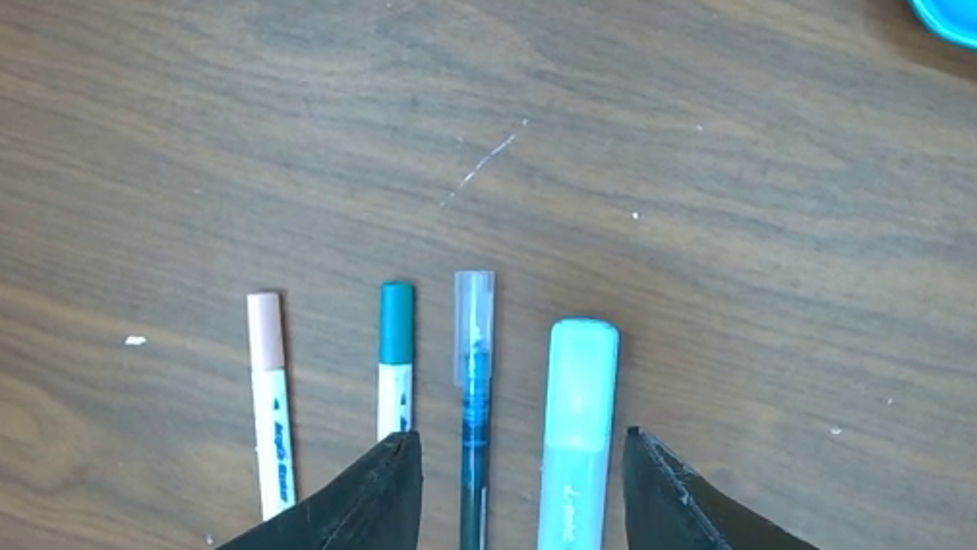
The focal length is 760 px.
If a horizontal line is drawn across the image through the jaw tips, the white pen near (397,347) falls above it.
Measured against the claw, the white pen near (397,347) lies left.
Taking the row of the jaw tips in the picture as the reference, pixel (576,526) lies below it.
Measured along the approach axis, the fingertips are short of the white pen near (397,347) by 10.2cm.
